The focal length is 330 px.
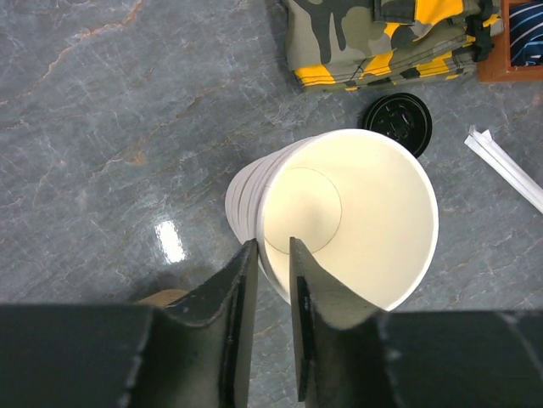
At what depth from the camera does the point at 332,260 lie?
0.220 m

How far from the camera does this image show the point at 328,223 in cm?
23.5

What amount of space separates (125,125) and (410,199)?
339 millimetres

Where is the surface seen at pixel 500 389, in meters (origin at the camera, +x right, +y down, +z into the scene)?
(0.020, 0.016, 0.029)

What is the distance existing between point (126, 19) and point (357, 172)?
0.349m

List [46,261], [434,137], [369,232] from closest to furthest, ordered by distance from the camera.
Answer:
[369,232], [46,261], [434,137]

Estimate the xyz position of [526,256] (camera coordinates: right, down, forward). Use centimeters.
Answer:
(38.9, 8.0, 51.1)

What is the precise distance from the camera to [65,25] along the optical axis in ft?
1.208

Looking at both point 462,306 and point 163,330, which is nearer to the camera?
point 163,330

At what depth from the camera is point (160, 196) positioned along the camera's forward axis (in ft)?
1.311

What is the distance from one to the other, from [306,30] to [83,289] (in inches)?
15.67

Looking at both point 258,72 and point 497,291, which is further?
point 497,291

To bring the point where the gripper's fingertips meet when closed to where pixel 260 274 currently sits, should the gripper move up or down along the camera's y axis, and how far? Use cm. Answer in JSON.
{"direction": "down", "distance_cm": 7.0}

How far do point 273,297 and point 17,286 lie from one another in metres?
0.300

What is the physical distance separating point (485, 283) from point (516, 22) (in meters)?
0.361

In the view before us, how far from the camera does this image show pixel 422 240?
0.168 metres

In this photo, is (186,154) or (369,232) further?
(186,154)

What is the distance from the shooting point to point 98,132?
382mm

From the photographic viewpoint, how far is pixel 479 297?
49.9 centimetres

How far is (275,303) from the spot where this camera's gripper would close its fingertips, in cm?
30.8

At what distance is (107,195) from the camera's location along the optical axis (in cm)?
38.8

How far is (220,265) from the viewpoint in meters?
0.419

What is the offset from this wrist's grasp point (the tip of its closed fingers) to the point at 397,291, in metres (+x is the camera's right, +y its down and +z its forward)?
(0.062, 0.025, 0.015)

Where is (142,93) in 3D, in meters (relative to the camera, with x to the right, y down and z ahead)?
(-0.158, -0.131, 0.388)

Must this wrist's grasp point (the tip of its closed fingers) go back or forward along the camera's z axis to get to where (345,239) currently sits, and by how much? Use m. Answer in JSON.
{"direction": "forward", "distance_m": 0.073}

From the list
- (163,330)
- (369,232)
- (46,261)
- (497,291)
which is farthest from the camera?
(497,291)

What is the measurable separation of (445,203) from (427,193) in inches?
14.17
